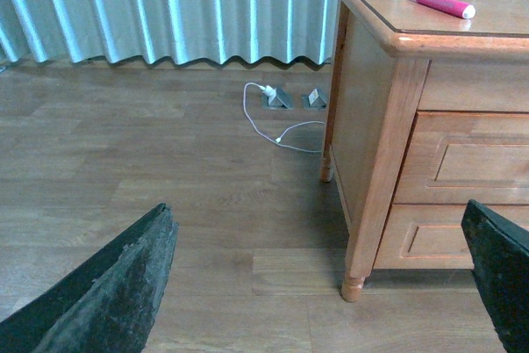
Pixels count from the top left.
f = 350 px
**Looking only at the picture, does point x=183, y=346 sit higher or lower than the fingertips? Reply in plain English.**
In the picture, point x=183, y=346 appears lower than the fingertips.

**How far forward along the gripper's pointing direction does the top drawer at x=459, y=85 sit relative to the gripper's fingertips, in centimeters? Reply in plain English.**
The fingertips would come level with the top drawer at x=459, y=85 after a forward move of 30 cm.

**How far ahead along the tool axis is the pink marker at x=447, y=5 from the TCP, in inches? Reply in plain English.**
The fingertips would come level with the pink marker at x=447, y=5 after a forward move of 15 in.

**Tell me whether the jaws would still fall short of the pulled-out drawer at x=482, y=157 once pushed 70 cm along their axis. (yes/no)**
No.

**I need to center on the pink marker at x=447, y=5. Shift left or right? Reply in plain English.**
Horizontally, the pink marker at x=447, y=5 is offset from the gripper to the right.

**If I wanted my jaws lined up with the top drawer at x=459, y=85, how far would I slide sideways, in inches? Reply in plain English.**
The lateral offset of the top drawer at x=459, y=85 from the gripper fingertips is 8 in right.

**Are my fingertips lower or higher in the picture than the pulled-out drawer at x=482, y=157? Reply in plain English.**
The fingertips are lower in the picture.

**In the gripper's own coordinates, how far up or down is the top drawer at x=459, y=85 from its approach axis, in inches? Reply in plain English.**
In the gripper's frame, the vertical correction needed to align with the top drawer at x=459, y=85 is 3 in down.

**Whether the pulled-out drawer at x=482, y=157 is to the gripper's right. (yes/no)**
Yes.

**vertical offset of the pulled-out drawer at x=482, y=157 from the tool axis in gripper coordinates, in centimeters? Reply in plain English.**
The up/down offset of the pulled-out drawer at x=482, y=157 from the tool axis, in the gripper's own frame, is 17 cm down.

